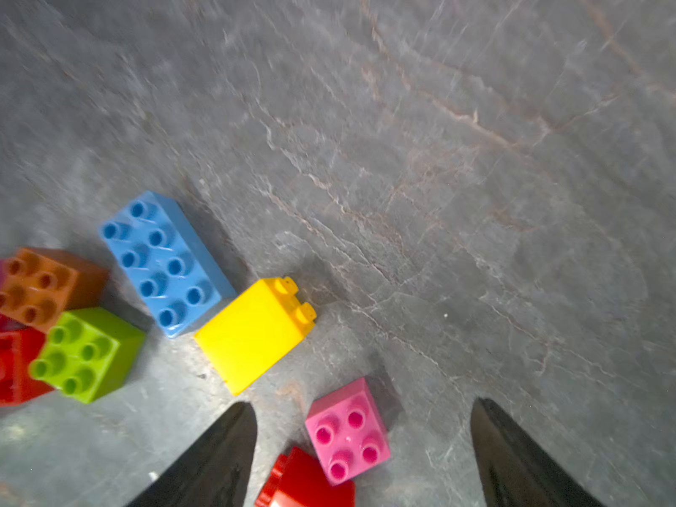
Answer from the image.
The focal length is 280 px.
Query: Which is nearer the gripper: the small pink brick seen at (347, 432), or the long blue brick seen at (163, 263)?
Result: the small pink brick
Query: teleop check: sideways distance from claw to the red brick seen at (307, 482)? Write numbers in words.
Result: three centimetres left
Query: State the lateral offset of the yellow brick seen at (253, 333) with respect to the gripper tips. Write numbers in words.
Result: five centimetres left
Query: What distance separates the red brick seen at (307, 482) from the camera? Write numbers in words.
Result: fourteen centimetres
